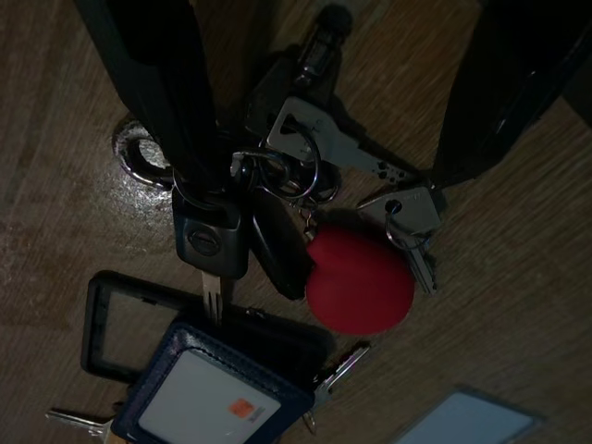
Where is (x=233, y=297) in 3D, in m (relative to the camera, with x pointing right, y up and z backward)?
(-0.026, -0.029, -0.156)

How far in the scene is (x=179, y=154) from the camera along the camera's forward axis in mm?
82

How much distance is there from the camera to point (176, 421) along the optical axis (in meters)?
0.182

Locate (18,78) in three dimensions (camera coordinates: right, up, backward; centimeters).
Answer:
(-8.1, 4.4, -10.6)

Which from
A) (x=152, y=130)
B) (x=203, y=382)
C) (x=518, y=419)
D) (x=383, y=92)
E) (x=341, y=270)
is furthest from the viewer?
(x=518, y=419)

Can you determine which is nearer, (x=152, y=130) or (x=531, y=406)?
(x=152, y=130)

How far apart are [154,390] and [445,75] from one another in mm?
175

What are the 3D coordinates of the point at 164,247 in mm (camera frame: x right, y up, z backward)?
(-50, -7, -139)

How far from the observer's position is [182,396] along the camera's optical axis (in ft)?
0.561

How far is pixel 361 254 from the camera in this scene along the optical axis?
12.8 cm

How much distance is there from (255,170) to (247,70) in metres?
0.029

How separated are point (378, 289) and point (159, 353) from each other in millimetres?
98

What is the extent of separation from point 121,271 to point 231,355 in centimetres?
5.8

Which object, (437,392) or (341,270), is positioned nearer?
(341,270)

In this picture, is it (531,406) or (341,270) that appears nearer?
(341,270)

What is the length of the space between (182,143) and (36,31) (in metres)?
0.062

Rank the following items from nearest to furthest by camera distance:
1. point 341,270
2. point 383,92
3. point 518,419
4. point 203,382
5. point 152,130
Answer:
1. point 152,130
2. point 383,92
3. point 341,270
4. point 203,382
5. point 518,419

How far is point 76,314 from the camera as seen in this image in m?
0.163

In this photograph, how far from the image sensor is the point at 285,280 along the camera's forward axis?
138mm

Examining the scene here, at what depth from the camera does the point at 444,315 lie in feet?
0.522

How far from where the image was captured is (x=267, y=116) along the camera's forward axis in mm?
106

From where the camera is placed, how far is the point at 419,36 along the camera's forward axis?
9.7cm

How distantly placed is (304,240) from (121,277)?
3.06 inches
